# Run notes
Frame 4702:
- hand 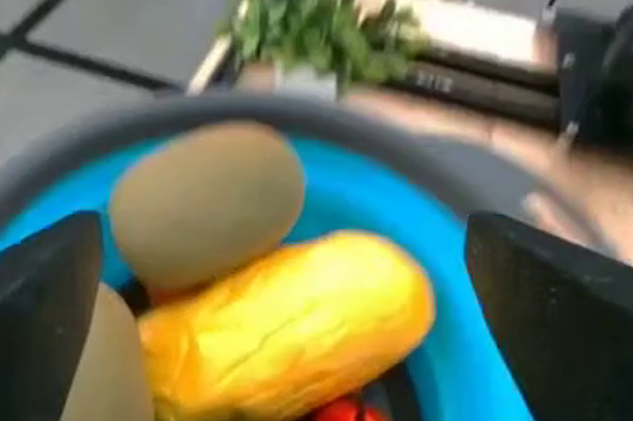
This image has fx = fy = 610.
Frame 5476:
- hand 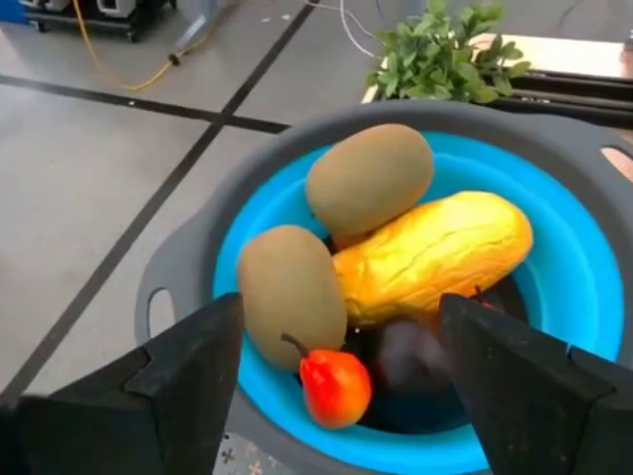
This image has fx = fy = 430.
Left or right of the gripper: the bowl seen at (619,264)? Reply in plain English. The bowl seen at (619,264) lies to the gripper's right.
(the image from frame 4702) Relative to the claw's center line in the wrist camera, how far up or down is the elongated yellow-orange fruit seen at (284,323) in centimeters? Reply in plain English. To bring the jaws onto the elongated yellow-orange fruit seen at (284,323) vertically in the wrist view, the gripper should travel 6.8 centimetres down.
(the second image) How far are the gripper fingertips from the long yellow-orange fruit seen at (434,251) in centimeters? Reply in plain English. Measured from the fingertips, the long yellow-orange fruit seen at (434,251) is 11.6 centimetres away.
